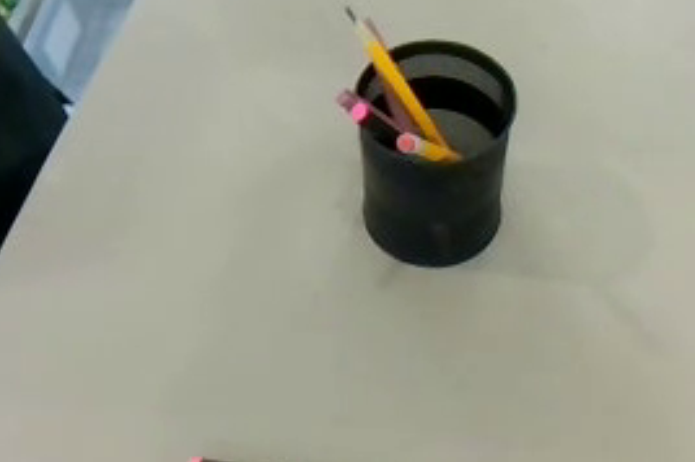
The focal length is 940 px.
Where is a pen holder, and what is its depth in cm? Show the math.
Location: (431, 214)
Opposite edges: (419, 263), (448, 41)
Span in pixels = √((448 - 419)² + (263 - 41)²) = 224 px
Actual span ≈ 12.4 cm
Depth = focal length · actual span / span in pixels = 940 · 12.4 / 224 = 52.0 cm
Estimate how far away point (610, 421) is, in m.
0.473
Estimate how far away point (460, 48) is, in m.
0.475
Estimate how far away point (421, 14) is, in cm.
61.6
